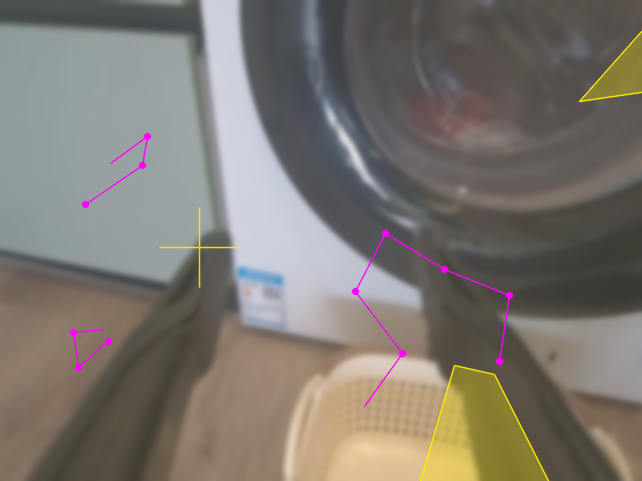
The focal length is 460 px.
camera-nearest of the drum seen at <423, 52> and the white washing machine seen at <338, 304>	drum
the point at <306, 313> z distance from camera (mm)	693
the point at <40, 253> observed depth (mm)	820
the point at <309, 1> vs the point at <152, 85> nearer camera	point at <309, 1>
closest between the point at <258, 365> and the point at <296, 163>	point at <296, 163>
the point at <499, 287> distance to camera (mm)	491
